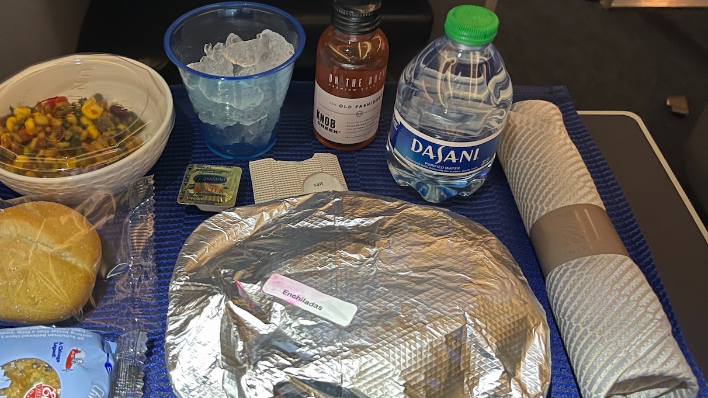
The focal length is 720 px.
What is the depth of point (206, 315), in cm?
35.5
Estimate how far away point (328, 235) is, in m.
0.381
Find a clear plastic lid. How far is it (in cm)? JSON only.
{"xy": [65, 116], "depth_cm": 45.2}
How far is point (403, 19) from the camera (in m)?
0.639
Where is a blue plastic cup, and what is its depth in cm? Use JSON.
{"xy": [233, 97], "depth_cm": 43.6}
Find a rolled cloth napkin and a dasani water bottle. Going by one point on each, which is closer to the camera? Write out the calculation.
Rolled cloth napkin: at (592, 279), depth ≈ 37.6 cm
Dasani water bottle: at (450, 109), depth ≈ 44.0 cm
Comparison: 37.6 < 44.0
Closer: rolled cloth napkin
